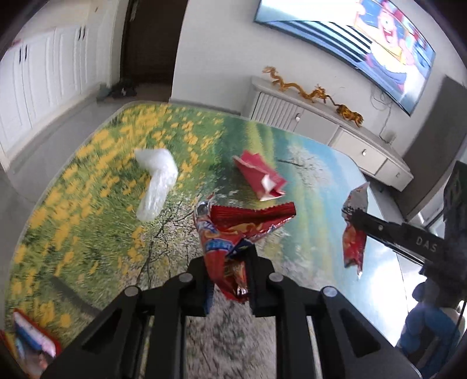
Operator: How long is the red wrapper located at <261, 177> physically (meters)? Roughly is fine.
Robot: About 0.07 m.
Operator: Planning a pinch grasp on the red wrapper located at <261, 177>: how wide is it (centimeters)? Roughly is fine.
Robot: It's about 3 cm across.
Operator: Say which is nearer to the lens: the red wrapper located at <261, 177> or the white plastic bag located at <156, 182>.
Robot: The closer one is the white plastic bag.
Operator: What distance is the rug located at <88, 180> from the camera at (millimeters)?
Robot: It's roughly 171 mm from the lens.
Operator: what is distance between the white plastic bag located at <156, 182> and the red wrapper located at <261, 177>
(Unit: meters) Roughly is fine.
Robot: roughly 0.11 m
